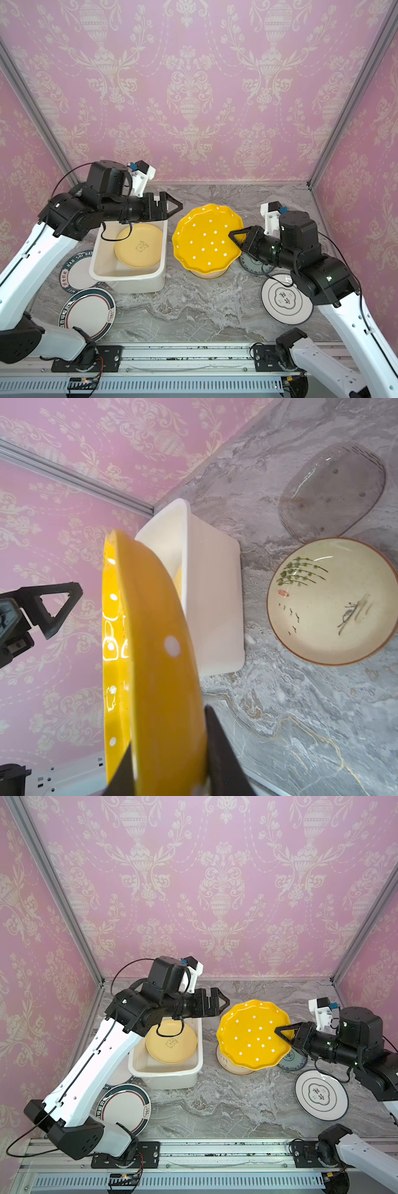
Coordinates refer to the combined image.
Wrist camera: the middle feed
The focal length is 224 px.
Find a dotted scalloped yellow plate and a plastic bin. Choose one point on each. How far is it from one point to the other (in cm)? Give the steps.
Dotted scalloped yellow plate: at (149, 660), depth ≈ 6.4 cm
Plastic bin: at (215, 590), depth ≈ 42.1 cm
Offset across the image ≈ 8.2 cm
Depth offset = 42.1 - 6.4 = 35.7 cm
Distance = √(offset across the image² + depth offset²) = √(8.2² + 35.7²) = 36.6 cm
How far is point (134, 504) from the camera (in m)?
0.931
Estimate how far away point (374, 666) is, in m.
0.300
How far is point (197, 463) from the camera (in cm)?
72.1
